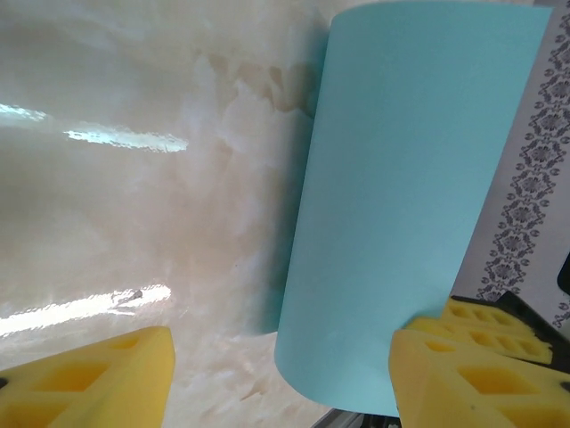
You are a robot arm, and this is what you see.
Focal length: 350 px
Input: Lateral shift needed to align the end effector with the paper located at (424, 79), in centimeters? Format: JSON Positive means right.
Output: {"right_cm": 5.3}
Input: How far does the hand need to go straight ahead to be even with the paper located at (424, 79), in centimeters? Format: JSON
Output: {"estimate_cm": 7.1}
